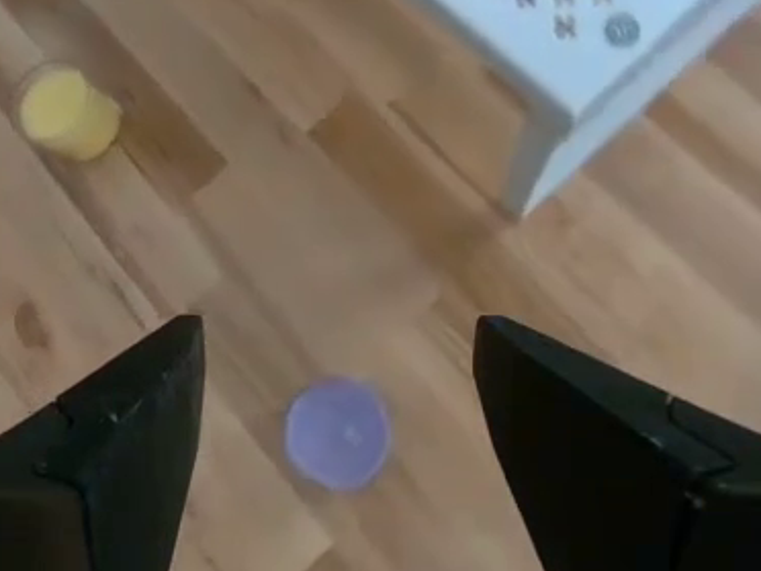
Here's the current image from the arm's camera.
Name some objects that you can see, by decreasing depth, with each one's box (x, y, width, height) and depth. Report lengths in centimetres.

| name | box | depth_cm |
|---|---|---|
| yellow cylindrical container | [16, 65, 105, 97] | 37.5 |
| purple round cap | [284, 379, 107, 112] | 31.1 |

